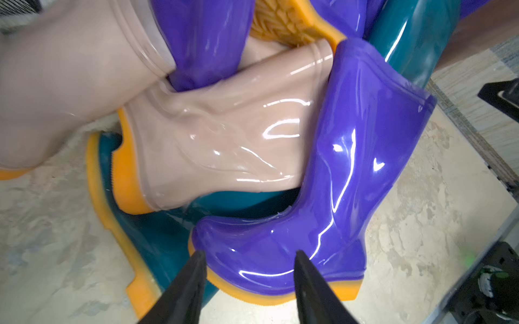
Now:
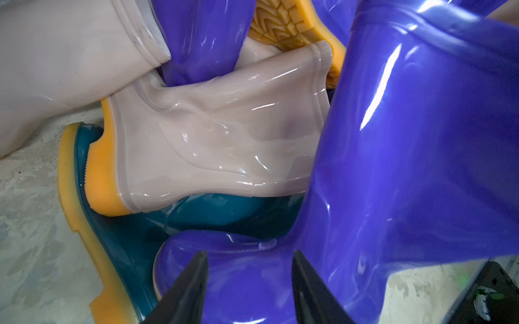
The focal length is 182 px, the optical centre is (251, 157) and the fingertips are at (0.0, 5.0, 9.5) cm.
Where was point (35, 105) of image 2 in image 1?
[60, 120]
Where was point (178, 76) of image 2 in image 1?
[184, 81]
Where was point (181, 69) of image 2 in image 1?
[187, 74]
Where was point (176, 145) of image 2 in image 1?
[189, 149]
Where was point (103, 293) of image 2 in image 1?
[135, 278]
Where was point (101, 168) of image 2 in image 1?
[125, 173]
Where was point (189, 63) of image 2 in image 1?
[194, 69]
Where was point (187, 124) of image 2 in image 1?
[197, 128]
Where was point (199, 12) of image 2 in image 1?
[200, 25]
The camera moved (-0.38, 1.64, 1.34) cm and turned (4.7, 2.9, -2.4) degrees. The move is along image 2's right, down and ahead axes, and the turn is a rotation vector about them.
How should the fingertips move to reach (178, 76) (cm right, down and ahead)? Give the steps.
Same point in image 1: (184, 81)
Lens distortion: small
Corrected for the turn = (184, 81) rotated by (-4.7, -2.9, 2.4) degrees = (179, 94)
Parallax in y = 94 - 76 = 18 px
Pixels from centre = 94 - 157 = -63 px
Depth = (focal length * move down - pixels from centre * move ahead) / parallax = (182 * 1.64 - (-63) * 1.34) / 18 = (298.48 - (-84.42)) / 18 = 382.9 / 18 = 21.3 cm
Right of the camera: about -8.5 cm
Down from the camera: about -8.8 cm
From the fingertips = (right, down, depth) - fingertips = (-8.5, -8.8, 21.3) - (0.0, 5.0, 9.5) = (-8.5, -13.8, 11.8) cm
Is that point where the fingertips would close? no
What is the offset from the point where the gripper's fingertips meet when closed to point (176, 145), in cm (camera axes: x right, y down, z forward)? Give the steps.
Same point in image 1: (189, 149)
Lens distortion: small
Corrected for the turn = (189, 149) rotated by (-4.7, -2.9, 2.4) degrees = (179, 161)
Parallax in y = 161 - 145 = 16 px
Pixels from centre = 161 - 157 = 4 px
Depth = (focal length * move down - pixels from centre * move ahead) / parallax = (182 * 1.64 - 4 * 1.34) / 16 = (298.48 - 5.36) / 16 = 293.12 / 16 = 18.3 cm
Right of the camera: about -7.4 cm
Down from the camera: about -1.1 cm
From the fingertips = (right, down, depth) - fingertips = (-7.4, -1.1, 18.3) - (0.0, 5.0, 9.5) = (-7.4, -6.1, 8.8) cm
Is that point where the fingertips would close? no
